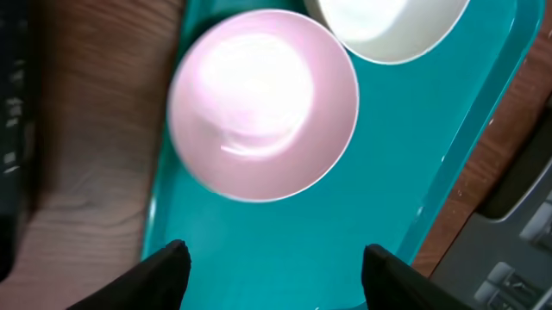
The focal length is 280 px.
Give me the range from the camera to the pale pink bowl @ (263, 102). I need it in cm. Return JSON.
{"estimate_cm": 20.6}

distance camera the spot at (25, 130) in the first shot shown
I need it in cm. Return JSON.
{"estimate_cm": 17.3}

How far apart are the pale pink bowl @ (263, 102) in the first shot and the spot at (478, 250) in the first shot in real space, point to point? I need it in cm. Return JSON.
{"estimate_cm": 35.0}

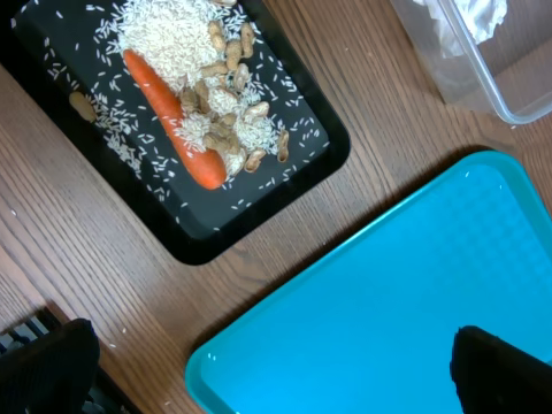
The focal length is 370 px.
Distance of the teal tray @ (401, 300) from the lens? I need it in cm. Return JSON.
{"estimate_cm": 40.6}

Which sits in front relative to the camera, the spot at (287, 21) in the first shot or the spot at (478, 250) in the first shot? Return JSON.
{"estimate": "spot at (287, 21) in the first shot"}

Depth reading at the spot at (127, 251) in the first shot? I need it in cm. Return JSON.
{"estimate_cm": 23.2}

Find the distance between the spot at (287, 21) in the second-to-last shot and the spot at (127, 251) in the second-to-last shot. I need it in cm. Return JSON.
{"estimate_cm": 21.5}

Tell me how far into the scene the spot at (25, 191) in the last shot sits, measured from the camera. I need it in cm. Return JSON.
{"estimate_cm": 34.4}

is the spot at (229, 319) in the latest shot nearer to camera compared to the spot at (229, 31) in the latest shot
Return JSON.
{"estimate": false}

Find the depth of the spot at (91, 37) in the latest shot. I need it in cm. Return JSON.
{"estimate_cm": 31.2}

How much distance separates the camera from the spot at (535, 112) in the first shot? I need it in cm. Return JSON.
{"estimate_cm": 33.5}

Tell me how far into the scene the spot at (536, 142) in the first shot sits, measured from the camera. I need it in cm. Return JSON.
{"estimate_cm": 34.1}

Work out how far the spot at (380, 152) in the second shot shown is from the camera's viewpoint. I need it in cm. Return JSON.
{"estimate_cm": 36.2}

